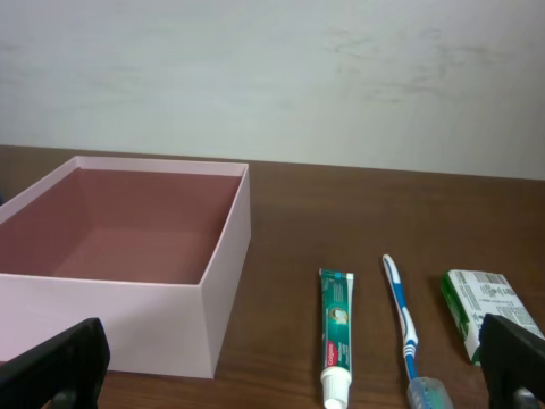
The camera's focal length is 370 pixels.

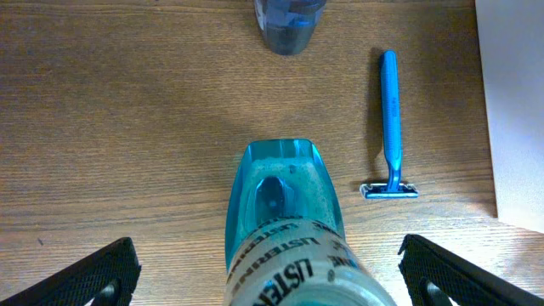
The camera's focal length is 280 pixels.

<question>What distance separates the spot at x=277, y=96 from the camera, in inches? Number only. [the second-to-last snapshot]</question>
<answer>22.9</answer>
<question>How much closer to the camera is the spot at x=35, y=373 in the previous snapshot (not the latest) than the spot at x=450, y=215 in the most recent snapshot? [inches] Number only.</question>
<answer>5.9</answer>
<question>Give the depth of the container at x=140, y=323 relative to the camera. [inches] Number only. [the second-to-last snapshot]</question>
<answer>9.9</answer>
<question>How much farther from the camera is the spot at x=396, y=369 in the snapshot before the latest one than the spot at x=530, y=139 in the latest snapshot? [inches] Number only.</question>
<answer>3.8</answer>
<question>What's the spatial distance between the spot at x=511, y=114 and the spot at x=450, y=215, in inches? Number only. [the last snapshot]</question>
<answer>3.4</answer>
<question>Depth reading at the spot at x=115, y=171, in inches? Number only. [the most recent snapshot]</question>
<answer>8.3</answer>
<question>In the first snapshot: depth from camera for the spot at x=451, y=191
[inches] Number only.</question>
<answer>21.4</answer>
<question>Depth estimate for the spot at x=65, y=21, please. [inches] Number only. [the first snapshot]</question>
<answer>22.8</answer>
